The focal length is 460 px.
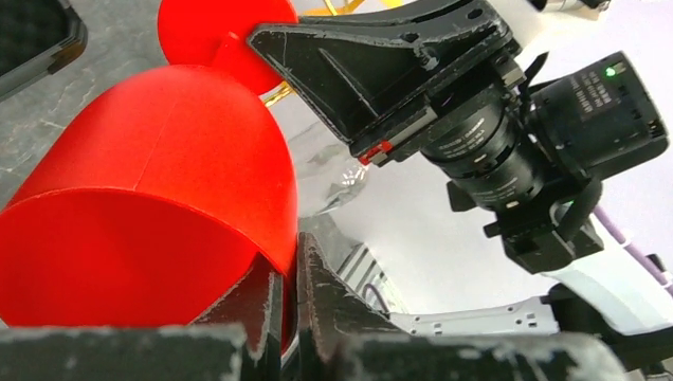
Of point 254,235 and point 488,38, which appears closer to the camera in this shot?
point 254,235

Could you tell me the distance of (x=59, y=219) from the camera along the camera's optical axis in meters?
0.140

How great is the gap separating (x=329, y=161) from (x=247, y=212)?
0.382 meters

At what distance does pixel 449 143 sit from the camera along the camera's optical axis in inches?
10.62

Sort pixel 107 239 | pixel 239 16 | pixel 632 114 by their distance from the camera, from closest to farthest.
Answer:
1. pixel 107 239
2. pixel 239 16
3. pixel 632 114

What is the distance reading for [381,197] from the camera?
0.872 meters

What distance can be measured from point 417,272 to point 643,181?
0.399 m

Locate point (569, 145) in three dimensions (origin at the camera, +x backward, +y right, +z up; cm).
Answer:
(-27.7, 13.6, 2.6)

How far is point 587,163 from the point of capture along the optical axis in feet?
0.939

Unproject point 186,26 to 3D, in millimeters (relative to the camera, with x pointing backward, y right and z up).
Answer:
(-225, -76, 83)

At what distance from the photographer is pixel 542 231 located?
318 millimetres

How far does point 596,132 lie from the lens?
0.270m

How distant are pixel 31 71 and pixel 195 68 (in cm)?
29.0

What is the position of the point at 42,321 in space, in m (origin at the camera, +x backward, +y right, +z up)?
(-0.132, -0.089, -0.040)

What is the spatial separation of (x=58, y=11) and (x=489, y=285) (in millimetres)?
789

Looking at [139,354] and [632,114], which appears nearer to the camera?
[139,354]

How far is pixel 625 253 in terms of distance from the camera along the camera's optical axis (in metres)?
0.394

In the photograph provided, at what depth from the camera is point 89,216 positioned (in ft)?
0.492

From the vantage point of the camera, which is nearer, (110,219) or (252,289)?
(252,289)

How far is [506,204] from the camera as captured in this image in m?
0.320

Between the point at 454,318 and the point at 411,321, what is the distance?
55 mm

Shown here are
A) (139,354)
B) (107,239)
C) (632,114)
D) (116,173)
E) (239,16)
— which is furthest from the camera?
(632,114)

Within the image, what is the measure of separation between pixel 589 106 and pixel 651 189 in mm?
549
